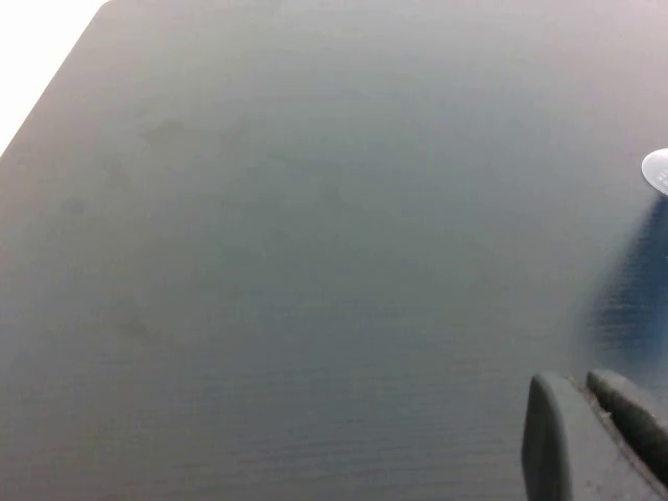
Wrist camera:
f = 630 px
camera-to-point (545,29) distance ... 487 mm
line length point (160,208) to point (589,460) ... 253 mm
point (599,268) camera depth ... 266 mm
